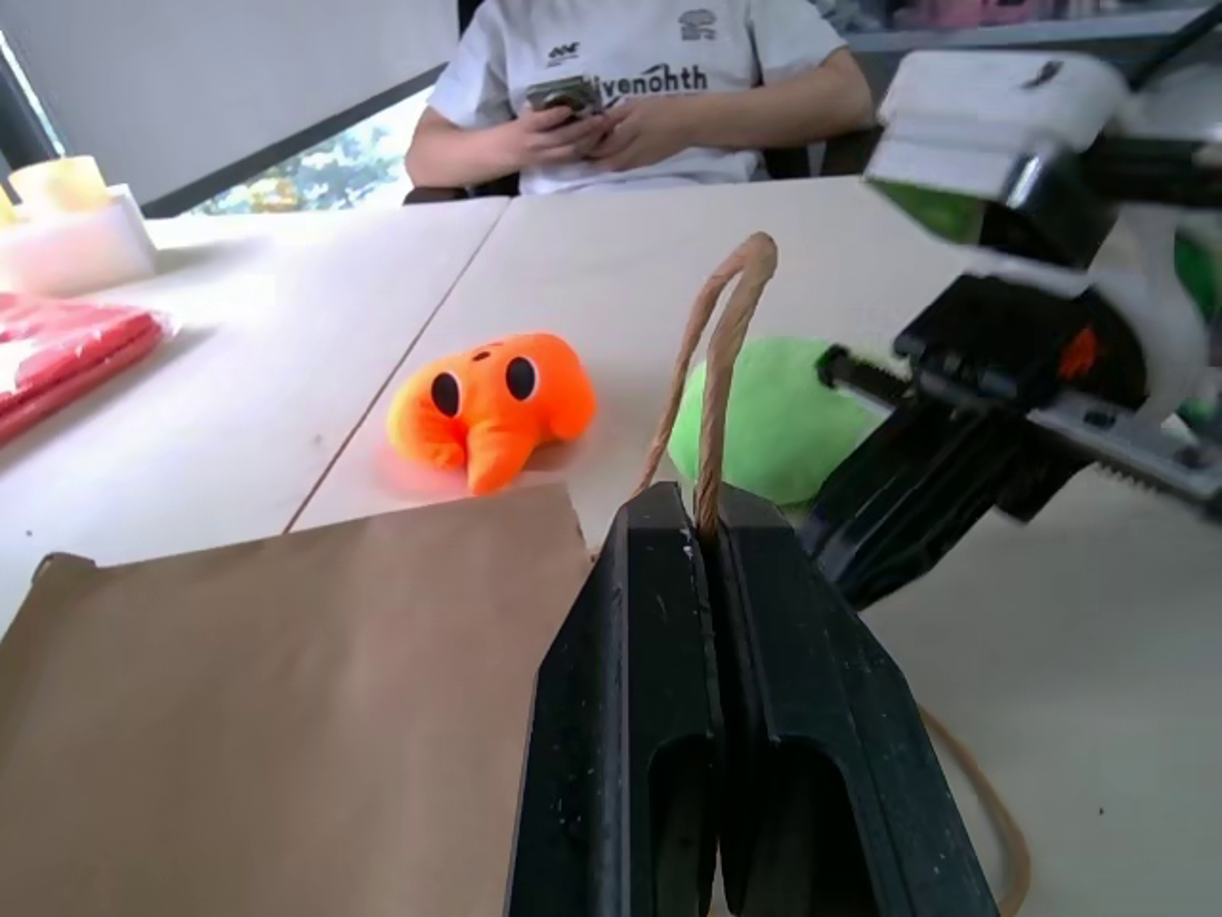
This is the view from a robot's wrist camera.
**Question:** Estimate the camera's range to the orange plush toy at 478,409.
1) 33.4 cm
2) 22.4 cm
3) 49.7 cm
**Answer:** 1

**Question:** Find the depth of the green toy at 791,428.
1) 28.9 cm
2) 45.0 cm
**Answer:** 1

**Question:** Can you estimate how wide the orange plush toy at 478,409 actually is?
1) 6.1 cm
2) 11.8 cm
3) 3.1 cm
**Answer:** 1

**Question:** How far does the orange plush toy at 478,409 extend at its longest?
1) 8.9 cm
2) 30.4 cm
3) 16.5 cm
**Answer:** 1

